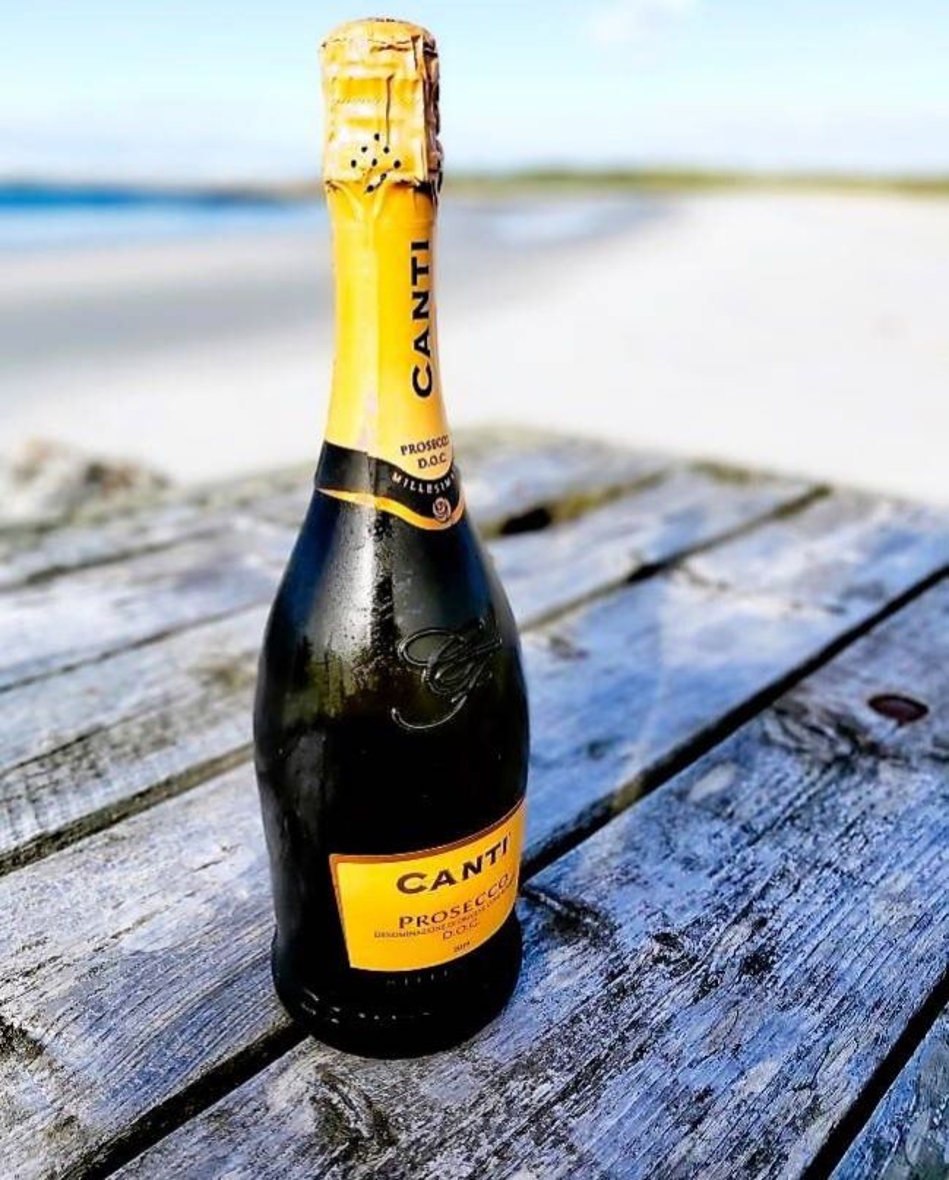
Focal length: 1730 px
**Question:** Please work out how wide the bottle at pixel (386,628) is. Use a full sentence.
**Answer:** The real width of the bottle at pixel (386,628) is roughly 7.4 centimetres.

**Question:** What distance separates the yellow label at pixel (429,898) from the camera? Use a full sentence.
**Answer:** The estimated depth of the yellow label at pixel (429,898) from the camera is 51.4 centimetres.

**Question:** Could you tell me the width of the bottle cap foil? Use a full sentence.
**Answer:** For the bottle cap foil, the width is 3.0 centimetres.

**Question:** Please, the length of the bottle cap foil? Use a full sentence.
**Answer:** The overall length of the bottle cap foil works out to 4.4 centimetres.

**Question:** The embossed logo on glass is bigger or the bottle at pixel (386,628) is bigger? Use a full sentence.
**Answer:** Looking at the embossed logo on glass and the bottle at pixel (386,628), the one that is larger in reality is the bottle.

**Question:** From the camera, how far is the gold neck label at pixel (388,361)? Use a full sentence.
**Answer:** From the lens, the gold neck label at pixel (388,361) is about 51.0 centimetres away.

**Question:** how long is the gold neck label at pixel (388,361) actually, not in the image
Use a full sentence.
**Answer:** Tip to tip, the gold neck label at pixel (388,361) measures about 9.6 centimetres.

